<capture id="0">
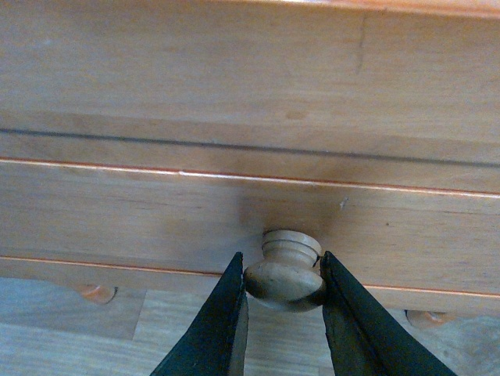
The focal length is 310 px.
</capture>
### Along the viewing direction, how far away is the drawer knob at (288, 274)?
approx. 3.1 inches

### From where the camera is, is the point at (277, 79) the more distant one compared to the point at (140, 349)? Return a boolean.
false

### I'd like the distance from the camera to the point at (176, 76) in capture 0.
approx. 2.4 inches

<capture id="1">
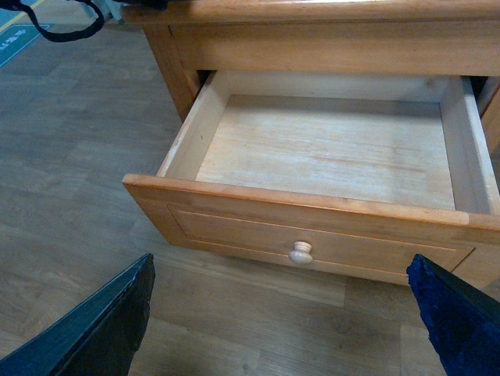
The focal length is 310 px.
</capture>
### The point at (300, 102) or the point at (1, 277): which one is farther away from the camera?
the point at (1, 277)

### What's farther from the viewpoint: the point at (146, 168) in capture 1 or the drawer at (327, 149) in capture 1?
the point at (146, 168) in capture 1

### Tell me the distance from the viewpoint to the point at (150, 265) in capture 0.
approx. 5.2 inches

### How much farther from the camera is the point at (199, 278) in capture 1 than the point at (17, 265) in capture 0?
19.9 inches

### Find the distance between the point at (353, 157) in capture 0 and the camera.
approx. 2.6 inches

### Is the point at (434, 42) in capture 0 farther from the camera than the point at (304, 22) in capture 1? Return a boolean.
false

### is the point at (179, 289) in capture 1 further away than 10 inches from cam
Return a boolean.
true

